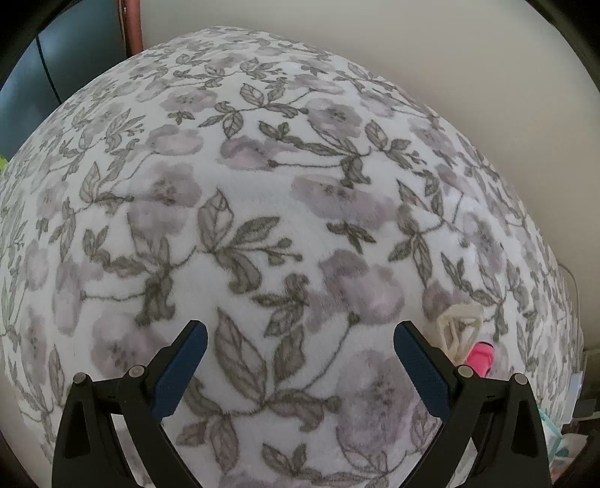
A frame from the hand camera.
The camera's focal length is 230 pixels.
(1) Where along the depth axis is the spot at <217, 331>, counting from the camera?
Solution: approximately 124 millimeters
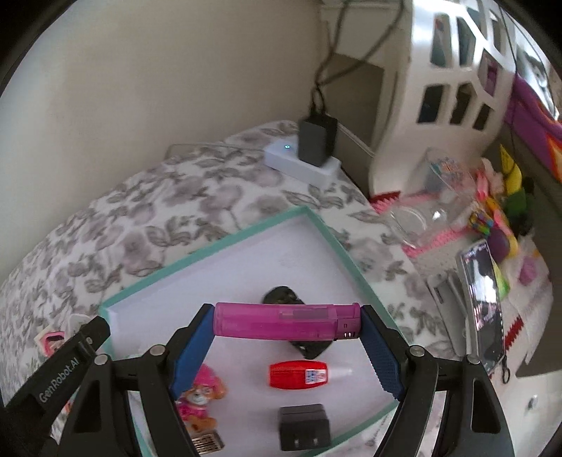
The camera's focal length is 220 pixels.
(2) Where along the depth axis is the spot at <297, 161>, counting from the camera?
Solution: approximately 288 millimeters
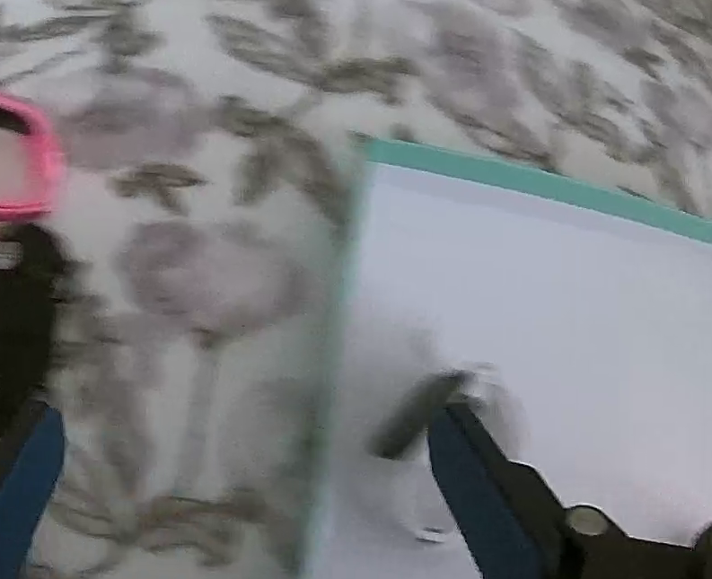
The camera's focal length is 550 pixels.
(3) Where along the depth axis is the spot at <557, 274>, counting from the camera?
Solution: approximately 218 millimeters
